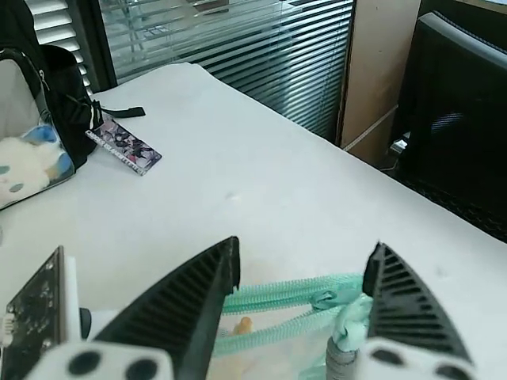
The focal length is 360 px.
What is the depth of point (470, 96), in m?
0.497
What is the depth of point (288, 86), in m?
1.131
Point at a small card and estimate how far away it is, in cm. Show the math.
Position in the image: (112, 136)
Edge pixels: (98, 127), (152, 166)
Apparent span = √((152 − 98)² + (166 − 127)²) = 67 px
Real span ≈ 9.3 cm
Depth = focal length × real span ÷ apparent span = 360 × 9.3 ÷ 67 = 50.0 cm
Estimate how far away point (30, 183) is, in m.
0.448
